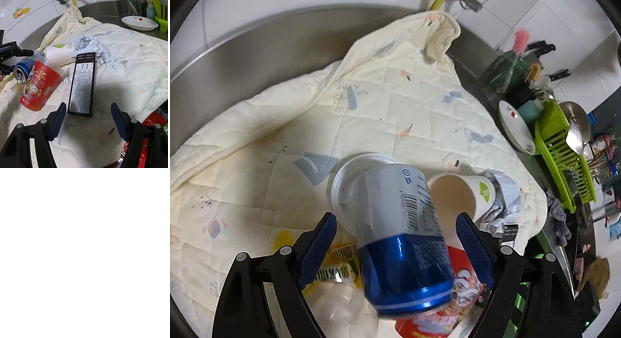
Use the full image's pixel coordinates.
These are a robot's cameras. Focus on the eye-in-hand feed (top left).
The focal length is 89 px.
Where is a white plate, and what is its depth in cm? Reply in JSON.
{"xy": [139, 22], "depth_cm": 32.1}
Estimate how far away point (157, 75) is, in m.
0.16
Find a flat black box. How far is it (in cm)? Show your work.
Location: (83, 83)
Edge pixels: (71, 82), (94, 84)
Size in pixels = √((94 - 71)² + (84 - 82)²) = 23 px
Real size ≈ 4.3 cm
Depth = focal length × real size / size in pixels = 89 × 4.3 / 23 = 16.6 cm
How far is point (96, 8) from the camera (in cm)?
48.1
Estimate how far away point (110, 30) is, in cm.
31.3
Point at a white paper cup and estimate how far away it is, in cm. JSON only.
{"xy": [58, 51], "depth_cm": 20.8}
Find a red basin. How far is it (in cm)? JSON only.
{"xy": [149, 121], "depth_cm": 31.7}
